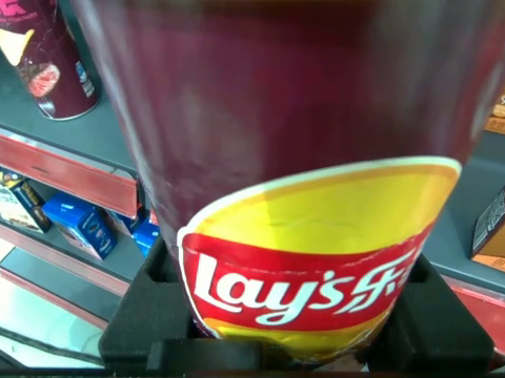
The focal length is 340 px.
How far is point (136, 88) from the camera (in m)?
0.046
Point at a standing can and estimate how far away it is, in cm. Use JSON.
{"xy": [37, 53], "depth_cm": 31.4}
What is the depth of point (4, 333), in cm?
111.6
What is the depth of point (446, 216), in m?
0.263
